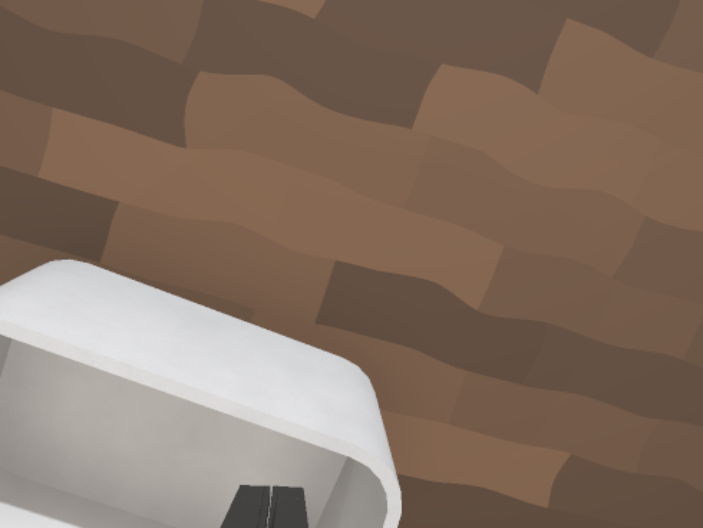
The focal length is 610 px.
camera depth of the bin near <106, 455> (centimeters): 28.6
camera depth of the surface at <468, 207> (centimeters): 27.6
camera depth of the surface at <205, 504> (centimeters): 29.5
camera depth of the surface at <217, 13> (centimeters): 25.1
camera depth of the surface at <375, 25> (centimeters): 25.7
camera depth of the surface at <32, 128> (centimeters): 25.5
